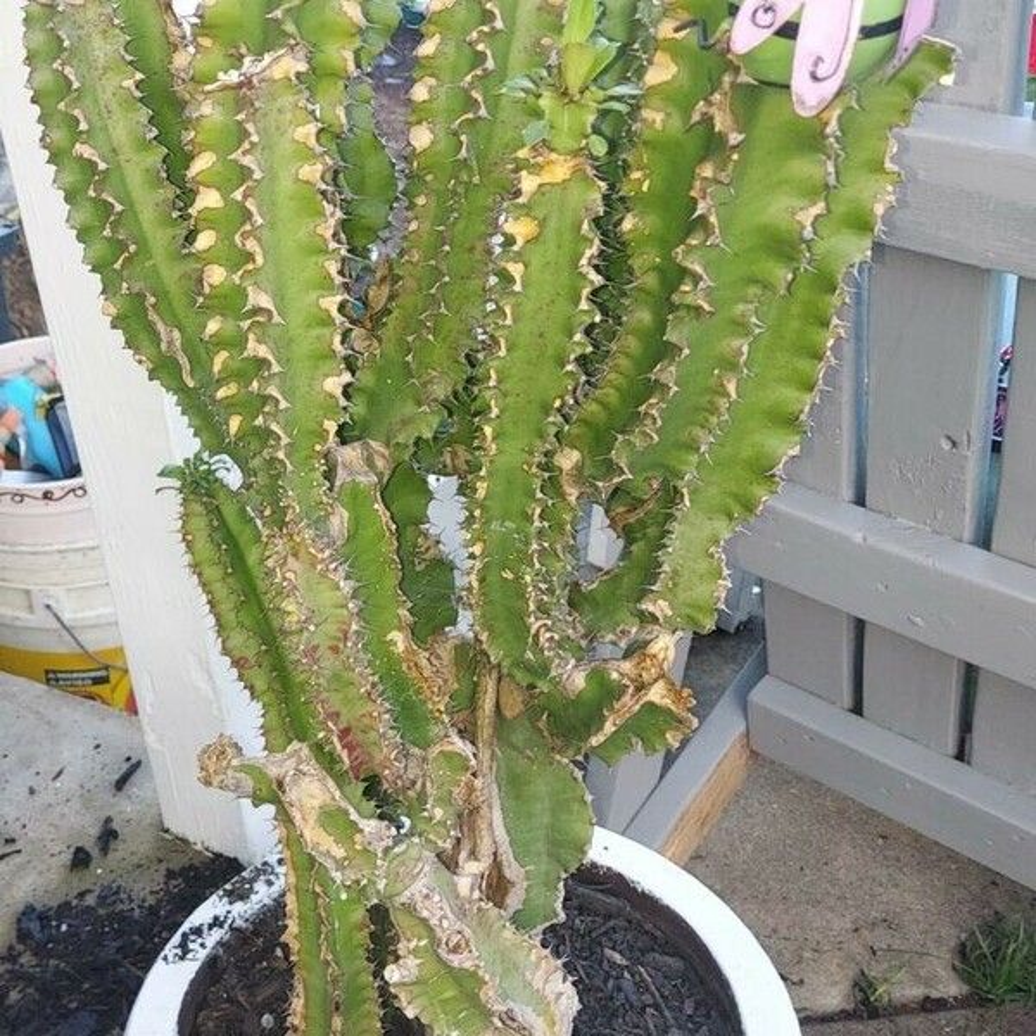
Q: In this picture, how far from the camera is the weathered wood plank at [926, 456]?
A. 2.2 meters B. 4.7 meters
A: A
Q: In this picture, how far from the camera is the spot at [660, 101]?
A. 2.2 meters B. 0.8 meters C. 1.4 meters
A: C
Q: In this picture, how far from the camera is the spot at [197, 505]?
A. 2.9 meters B. 1.5 meters C. 5.6 meters
A: B
Q: In this picture, how far from the camera is the spot at [430, 163]?
A. 1.0 meters B. 1.5 meters
A: B
